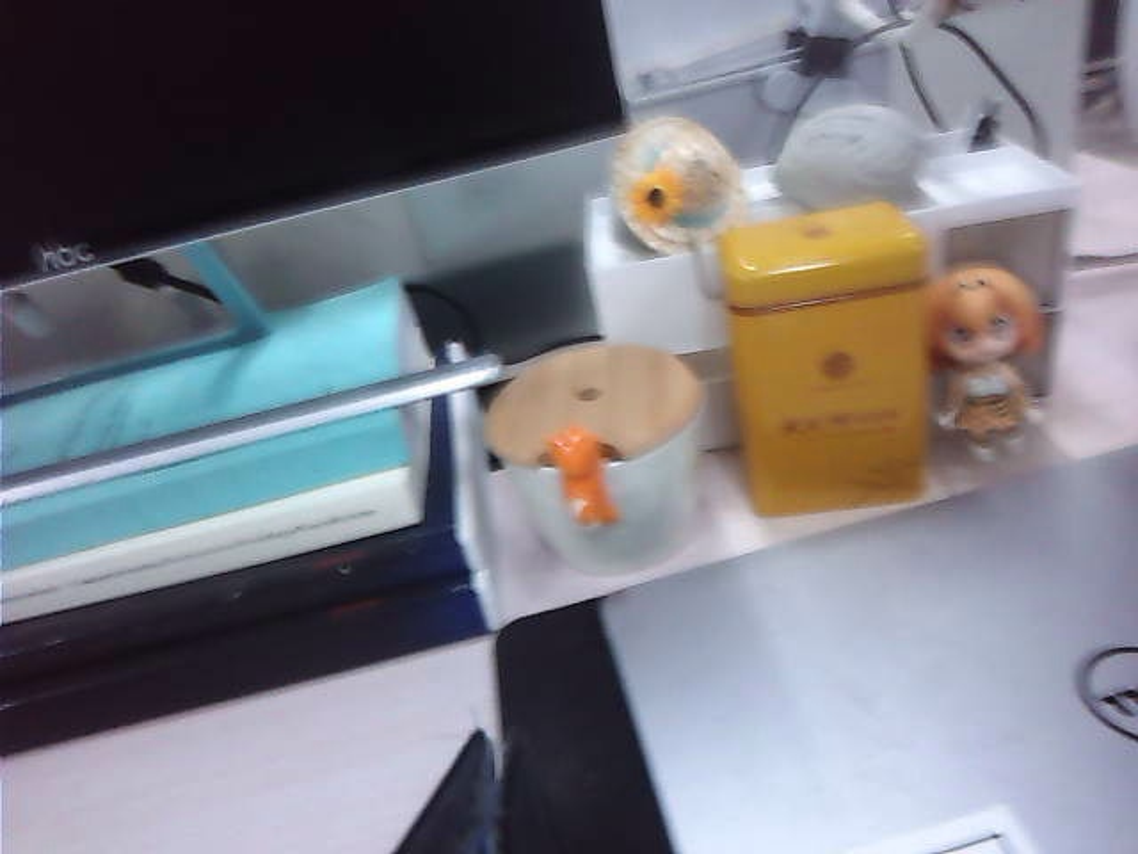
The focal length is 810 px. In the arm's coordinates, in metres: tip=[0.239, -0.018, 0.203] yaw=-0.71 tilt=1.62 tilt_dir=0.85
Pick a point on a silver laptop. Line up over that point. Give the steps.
Silver laptop: at (889, 643)
Going straight down, the gripper lands: below the picture
Offset right in the picture ≈ 0.090 m
Offset up in the picture ≈ 0.163 m
Picture right, in the arm's axes = (cos(yaw), sin(yaw)) = (cos(-0.71), sin(-0.71)) = (0.758, -0.652)
Picture up, in the arm's axes = (-sin(yaw), cos(yaw)) = (0.652, 0.758)
Move = offset right * picture right + offset up * picture up = 0.090 * (0.758, -0.652) + 0.163 * (0.652, 0.758) = (0.174, 0.065) m
Goal = tip + move = (0.239, -0.018) + (0.174, 0.065) = (0.413, 0.047) m
Distance to move = sqrt(0.174^2 + 0.065^2) = 0.186 m
Already lined up (within 0.02 m)? 0.186 >= 0.02, so no
